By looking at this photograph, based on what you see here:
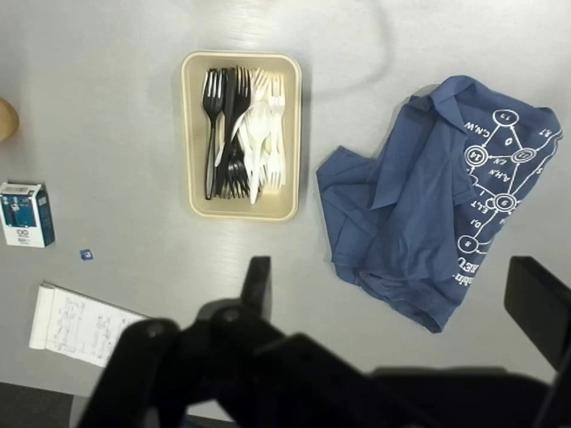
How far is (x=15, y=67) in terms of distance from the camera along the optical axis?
629 mm

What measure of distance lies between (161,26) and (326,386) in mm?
602

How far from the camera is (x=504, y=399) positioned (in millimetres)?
86

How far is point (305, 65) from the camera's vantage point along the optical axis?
1.911 ft

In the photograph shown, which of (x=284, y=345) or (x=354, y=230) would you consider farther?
(x=354, y=230)

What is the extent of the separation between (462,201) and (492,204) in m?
0.039

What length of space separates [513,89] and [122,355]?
23.58 inches

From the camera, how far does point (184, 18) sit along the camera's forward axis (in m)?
0.579

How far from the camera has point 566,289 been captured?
0.412 ft

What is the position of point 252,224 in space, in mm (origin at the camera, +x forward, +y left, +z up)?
(672, 50, -16)

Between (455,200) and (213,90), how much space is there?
36.1cm

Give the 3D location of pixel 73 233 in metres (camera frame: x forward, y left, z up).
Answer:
(0.714, 0.339, -0.032)

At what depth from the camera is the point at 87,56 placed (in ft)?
2.008

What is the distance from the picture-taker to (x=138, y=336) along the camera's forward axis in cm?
10.6

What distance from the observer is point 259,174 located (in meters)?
0.624

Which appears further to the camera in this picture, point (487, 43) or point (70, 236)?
point (70, 236)

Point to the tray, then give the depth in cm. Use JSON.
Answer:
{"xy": [198, 178], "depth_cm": 62.7}
